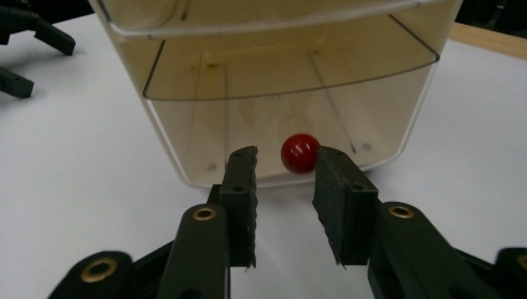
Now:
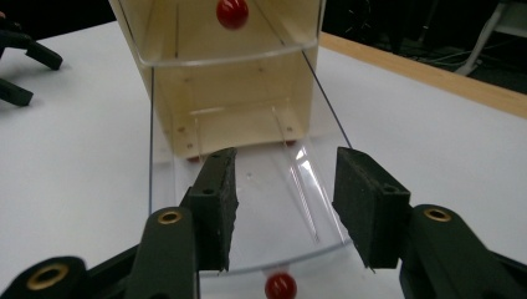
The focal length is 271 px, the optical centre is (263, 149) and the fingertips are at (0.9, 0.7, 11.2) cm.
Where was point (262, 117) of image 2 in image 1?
[324, 123]
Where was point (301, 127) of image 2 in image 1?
[385, 145]
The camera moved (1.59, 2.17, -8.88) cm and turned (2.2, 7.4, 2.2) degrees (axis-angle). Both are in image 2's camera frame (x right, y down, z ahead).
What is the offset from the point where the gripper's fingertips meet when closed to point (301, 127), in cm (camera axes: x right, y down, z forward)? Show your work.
Match in image 1: (385, 145)
Lens distortion: small
Without the rotation = (385, 145) rotated by (-2.2, -7.4, -2.2) degrees = (345, 152)
Shift in x = 345 - 301 = 44 px
Pixels from centre = 345 - 263 = 82 px
Depth = (focal length * move right - pixels from centre * move ahead) / shift = (271 * 1.59 - 82 * (-8.88)) / 44 = (430.89 - (-728.16)) / 44 = 1159.05 / 44 = 26.3 cm
Right of the camera = (x - centre x) * depth / focal length = (301 - 263) * 26.3 / 271 = 3.7 cm
Down from the camera = (y - centre y) * depth / focal length = (127 - 149) * 26.3 / 271 = -2.1 cm
From the fingertips = (right, down, depth) - fingertips = (3.7, -2.1, 26.3) - (0.9, 0.7, 11.2) = (2.8, -2.8, 15.1) cm
Between the fingers? no
